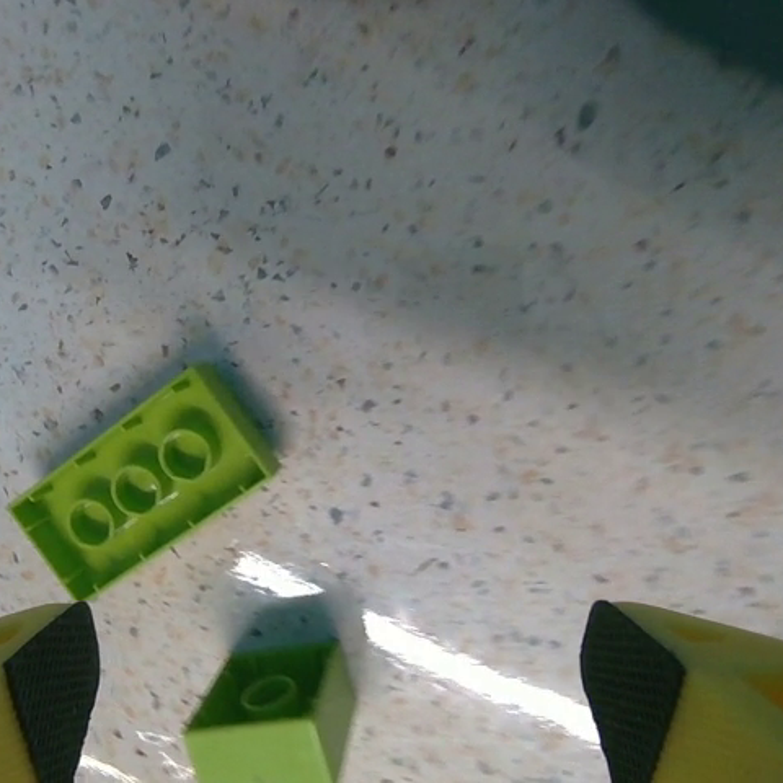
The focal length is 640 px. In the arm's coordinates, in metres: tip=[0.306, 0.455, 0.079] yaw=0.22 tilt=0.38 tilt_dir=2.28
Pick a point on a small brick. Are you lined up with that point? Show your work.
Small brick: at (279, 726)
Where the gripper would land: (386, 507)
Gap right in the image ≈ -0.019 m
Gap up in the image ≈ -0.040 m
Image right, in the arm's axes = (cos(yaw), sin(yaw)) = (cos(0.22), sin(0.22)) = (0.976, 0.218)
Image up, in the arm's axes = (-sin(yaw), cos(yaw)) = (-0.218, 0.976)
Move = gap right × image right + gap up × image up = -0.019 × (0.976, 0.218) + (-0.040) × (-0.218, 0.976) = (-0.010, -0.043) m
New position = tip + move = (0.306, 0.455) + (-0.010, -0.043) = (0.296, 0.412) m
Length of the move = √((-0.010)² + (-0.043)²) = 0.044 m
Lined up (within 0.02 m)? 0.044 ≥ 0.02, so no
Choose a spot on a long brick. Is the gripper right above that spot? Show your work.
Long brick: at (141, 490)
Where the gripper would land: (386, 507)
Gap right in the image ≈ -0.059 m
Gap up in the image ≈ 0.004 m
Image right, in the arm's axes = (cos(yaw), sin(yaw)) = (cos(0.22), sin(0.22)) = (0.976, 0.218)
Image up, in the arm's axes = (-sin(yaw), cos(yaw)) = (-0.218, 0.976)
Move = gap right × image right + gap up × image up = -0.059 × (0.976, 0.218) + 0.004 × (-0.218, 0.976) = (-0.058, -0.009) m
New position = tip + move = (0.306, 0.455) + (-0.058, -0.009) = (0.248, 0.446) m
Length of the move = √((-0.058)² + (-0.009)²) = 0.059 m
Lined up (within 0.02 m)? 0.059 ≥ 0.02, so no
